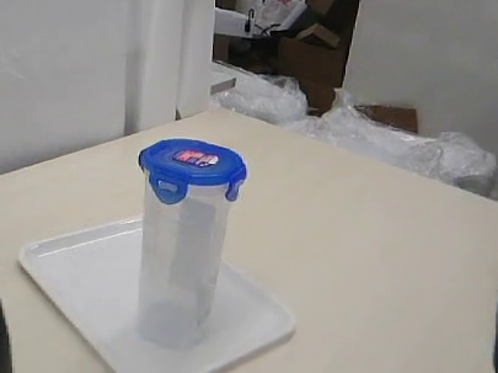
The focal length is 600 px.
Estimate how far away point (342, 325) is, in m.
0.623
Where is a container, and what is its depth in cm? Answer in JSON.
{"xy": [194, 179], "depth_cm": 47.9}
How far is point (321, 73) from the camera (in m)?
2.871
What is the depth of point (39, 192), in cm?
79.1
